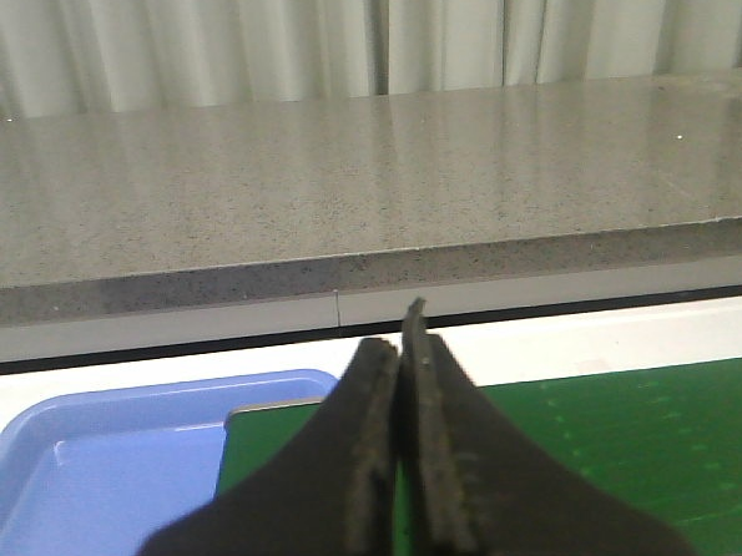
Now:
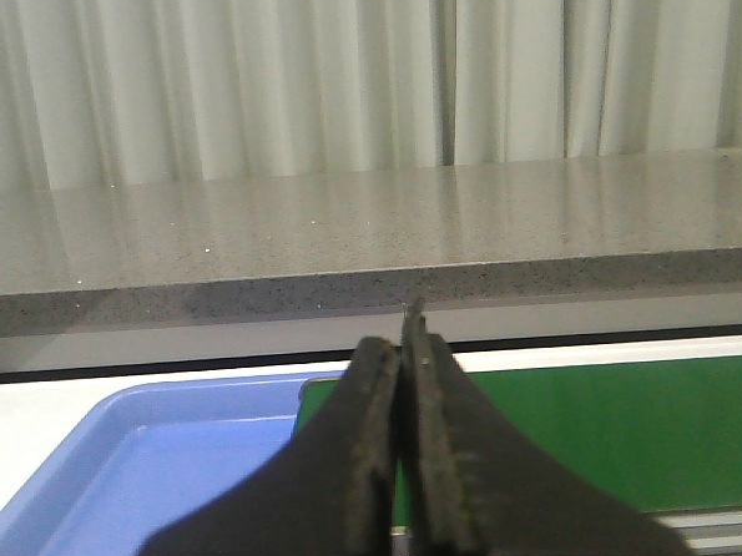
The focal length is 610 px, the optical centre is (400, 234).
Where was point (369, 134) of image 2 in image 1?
[296, 60]
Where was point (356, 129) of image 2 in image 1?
[281, 54]
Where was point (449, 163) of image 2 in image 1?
[383, 92]
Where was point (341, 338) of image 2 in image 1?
[268, 323]
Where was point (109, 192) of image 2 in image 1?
[7, 128]
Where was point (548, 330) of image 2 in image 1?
[481, 307]
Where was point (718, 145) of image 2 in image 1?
[656, 71]
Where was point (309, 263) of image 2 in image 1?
[233, 248]
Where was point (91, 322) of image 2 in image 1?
out of view
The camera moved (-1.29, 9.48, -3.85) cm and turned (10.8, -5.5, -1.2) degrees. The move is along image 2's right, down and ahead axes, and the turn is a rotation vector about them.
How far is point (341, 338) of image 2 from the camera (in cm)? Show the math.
Same point in image 1: (268, 323)
Lens distortion: small
Without the rotation = (268, 323) rotated by (-10.8, 5.5, 1.2) degrees = (321, 440)
Disparity in y = 440 - 338 = 102 px
Pixels from centre = 440 - 234 = 206 px
Depth = (focal length × move down - pixels from centre × move ahead) / disparity = (610 × 9.48 - 206 × (-3.85)) / 102 = (5782.8 - (-793.1)) / 102 = 6575.9 / 102 = 64.5 cm
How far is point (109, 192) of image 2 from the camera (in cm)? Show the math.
Same point in image 1: (7, 128)
Lens distortion: small
Without the rotation = (7, 128) rotated by (-10.8, 5.5, 1.2) degrees = (91, 240)
Disparity in y = 240 - 192 = 48 px
Pixels from centre = 240 - 234 = 6 px
Depth = (focal length × move down - pixels from centre × move ahead) / disparity = (610 × 9.48 - 6 × (-3.85)) / 48 = (5782.8 - (-23.1)) / 48 = 5805.9 / 48 = 121.0 cm
